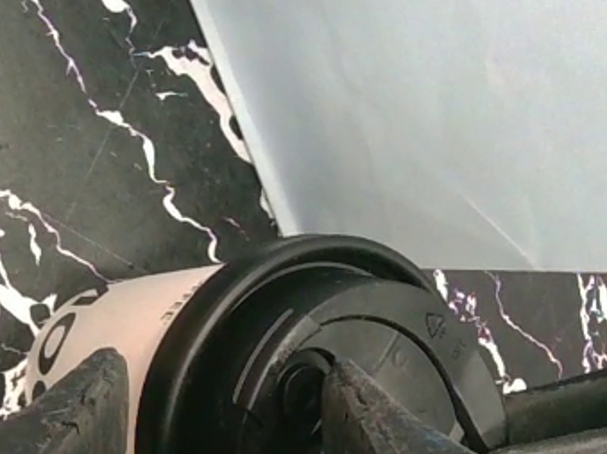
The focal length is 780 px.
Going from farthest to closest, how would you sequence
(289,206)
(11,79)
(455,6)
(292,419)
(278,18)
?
(289,206) > (278,18) > (11,79) > (455,6) > (292,419)

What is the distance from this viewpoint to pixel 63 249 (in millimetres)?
239

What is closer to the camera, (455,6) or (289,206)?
(455,6)

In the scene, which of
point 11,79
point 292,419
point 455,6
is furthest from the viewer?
point 11,79

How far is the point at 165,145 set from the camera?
263mm

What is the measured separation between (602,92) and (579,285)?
25.2 centimetres

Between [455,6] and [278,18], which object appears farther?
[278,18]

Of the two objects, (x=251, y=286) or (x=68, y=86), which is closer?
(x=251, y=286)

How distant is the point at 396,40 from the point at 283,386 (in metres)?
0.119

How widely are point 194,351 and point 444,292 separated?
8.78 inches

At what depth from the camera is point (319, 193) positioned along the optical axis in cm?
27.4

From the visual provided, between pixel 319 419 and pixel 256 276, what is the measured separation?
0.030 metres

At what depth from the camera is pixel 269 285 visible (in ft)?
0.507

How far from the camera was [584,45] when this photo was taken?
0.187 m

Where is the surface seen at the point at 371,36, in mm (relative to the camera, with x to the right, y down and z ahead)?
(19, -55, 231)

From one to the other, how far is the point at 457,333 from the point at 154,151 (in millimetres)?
131

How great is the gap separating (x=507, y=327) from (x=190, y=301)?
0.850ft

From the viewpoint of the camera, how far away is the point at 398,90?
23.0 centimetres

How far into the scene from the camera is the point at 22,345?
0.754 feet

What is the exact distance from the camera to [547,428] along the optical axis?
19.7cm

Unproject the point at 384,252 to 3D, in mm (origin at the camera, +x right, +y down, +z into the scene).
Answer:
(17, 6, 172)

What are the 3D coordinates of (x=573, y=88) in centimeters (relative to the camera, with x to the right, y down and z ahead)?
(6.4, -3.2, 19.2)

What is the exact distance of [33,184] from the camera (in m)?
0.234
